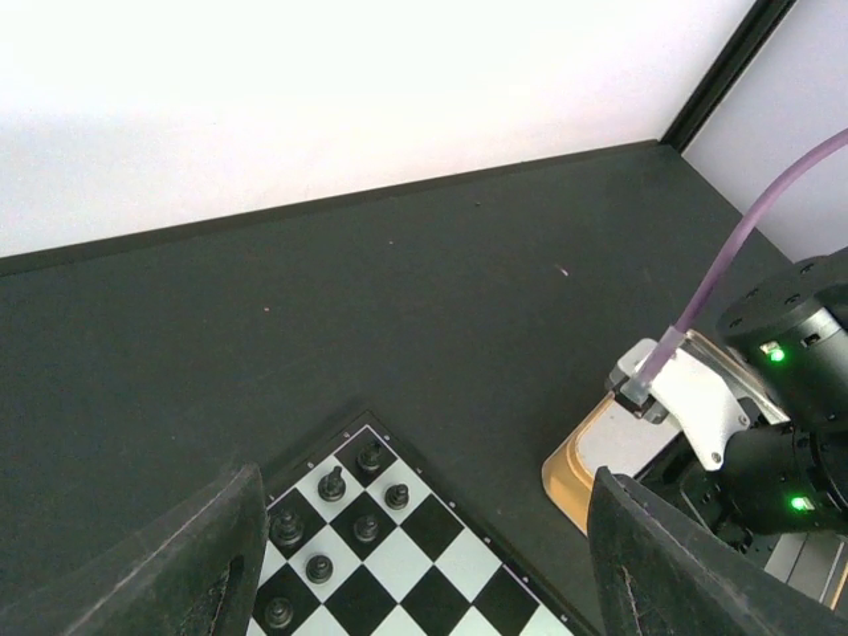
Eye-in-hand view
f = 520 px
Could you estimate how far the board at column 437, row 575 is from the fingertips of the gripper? 25.5 centimeters.
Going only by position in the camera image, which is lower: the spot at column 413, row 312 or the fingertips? The fingertips.
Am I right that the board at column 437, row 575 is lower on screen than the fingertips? Yes.
